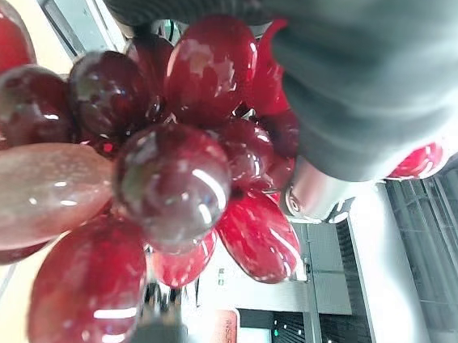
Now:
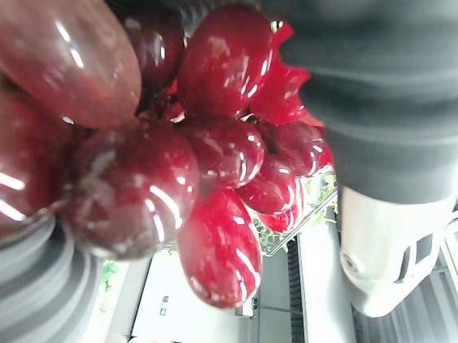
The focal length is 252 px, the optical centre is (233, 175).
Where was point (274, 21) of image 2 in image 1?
on the gripper
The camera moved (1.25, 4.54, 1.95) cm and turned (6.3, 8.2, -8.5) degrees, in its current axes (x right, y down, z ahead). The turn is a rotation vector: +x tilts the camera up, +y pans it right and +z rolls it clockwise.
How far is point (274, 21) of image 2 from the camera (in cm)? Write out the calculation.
Match in image 1: it moves with the camera, so can't triangulate
Depth by eye ≈ 6.5 cm
